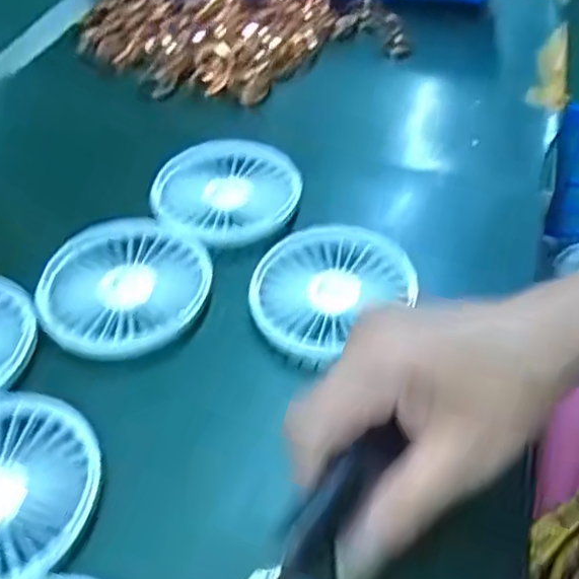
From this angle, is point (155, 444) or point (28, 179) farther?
point (28, 179)

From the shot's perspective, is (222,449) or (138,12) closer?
(222,449)

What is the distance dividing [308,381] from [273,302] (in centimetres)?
4.7

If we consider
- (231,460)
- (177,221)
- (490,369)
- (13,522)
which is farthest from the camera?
(177,221)

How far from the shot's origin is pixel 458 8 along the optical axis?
0.597m

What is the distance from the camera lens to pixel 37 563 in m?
0.291

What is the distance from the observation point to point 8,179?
57.1 centimetres

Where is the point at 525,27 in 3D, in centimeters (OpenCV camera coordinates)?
(21.0, -23.3, 58.8)

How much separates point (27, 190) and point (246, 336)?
0.284m

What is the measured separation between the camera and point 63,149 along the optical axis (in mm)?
574

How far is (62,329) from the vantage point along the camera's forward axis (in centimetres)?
36.1

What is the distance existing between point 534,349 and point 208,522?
0.572 feet

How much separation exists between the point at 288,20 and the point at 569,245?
879 mm

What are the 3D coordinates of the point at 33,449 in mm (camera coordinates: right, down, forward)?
(-114, 72, 326)

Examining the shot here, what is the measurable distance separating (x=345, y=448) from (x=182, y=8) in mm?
464

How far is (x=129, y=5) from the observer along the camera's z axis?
0.598 m

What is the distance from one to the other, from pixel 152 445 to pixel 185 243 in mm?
114

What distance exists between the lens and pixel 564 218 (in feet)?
3.984

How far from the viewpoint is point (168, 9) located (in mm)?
578

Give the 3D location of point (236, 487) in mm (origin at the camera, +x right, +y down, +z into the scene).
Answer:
(-25, 96, 342)

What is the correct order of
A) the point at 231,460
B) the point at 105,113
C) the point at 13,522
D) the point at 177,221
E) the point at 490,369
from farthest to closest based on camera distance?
the point at 105,113 → the point at 177,221 → the point at 231,460 → the point at 13,522 → the point at 490,369

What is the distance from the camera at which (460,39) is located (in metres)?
0.583
